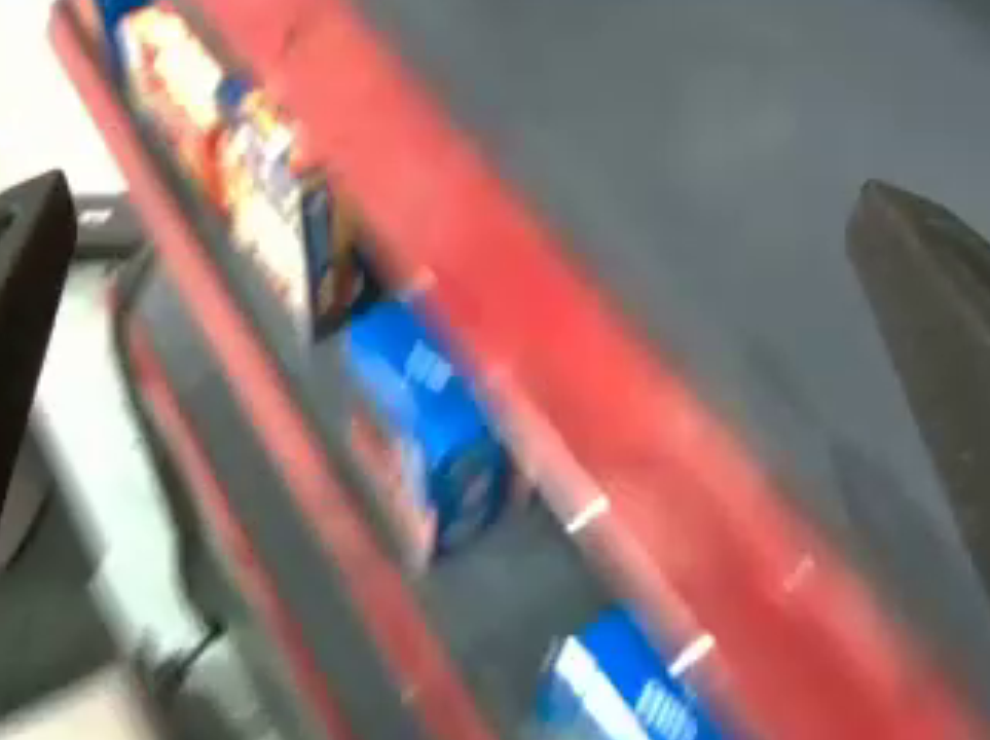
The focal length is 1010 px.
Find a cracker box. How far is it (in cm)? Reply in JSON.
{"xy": [433, 454], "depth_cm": 48.6}
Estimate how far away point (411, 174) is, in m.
0.265
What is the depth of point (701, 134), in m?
0.250
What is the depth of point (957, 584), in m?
0.185
